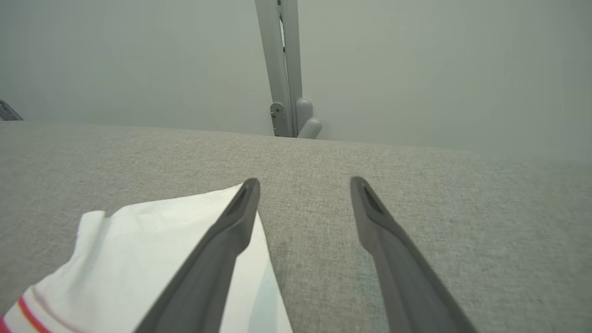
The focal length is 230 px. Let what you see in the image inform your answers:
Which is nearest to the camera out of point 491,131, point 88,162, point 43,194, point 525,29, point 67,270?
point 67,270

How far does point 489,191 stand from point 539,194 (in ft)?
0.141

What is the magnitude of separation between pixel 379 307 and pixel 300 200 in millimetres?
87

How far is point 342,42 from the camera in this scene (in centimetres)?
42.3

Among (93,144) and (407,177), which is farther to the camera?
(93,144)

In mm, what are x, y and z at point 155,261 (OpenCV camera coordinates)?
(-91, 62, 148)

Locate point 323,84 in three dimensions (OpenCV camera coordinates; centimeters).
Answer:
(6.1, -17.3, 49.0)

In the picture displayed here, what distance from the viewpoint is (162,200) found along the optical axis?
0.185m

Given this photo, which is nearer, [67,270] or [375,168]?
[67,270]

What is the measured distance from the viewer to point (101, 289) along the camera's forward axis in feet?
0.448

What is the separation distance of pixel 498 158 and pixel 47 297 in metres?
0.368

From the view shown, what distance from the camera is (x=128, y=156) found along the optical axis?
23.3 cm

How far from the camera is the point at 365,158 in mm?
219

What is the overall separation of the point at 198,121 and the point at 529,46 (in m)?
0.704

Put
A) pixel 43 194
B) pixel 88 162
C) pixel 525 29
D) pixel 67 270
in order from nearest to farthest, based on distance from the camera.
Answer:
pixel 67 270, pixel 43 194, pixel 88 162, pixel 525 29

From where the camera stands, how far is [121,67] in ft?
1.756

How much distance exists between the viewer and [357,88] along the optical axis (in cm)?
48.0

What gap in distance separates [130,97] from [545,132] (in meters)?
0.976

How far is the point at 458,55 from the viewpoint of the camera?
0.395 m

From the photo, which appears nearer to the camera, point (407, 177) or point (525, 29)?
point (407, 177)

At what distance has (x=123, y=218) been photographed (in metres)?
0.172

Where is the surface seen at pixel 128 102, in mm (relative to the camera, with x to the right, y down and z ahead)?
(-451, -171, 611)

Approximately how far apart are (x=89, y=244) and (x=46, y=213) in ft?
0.217
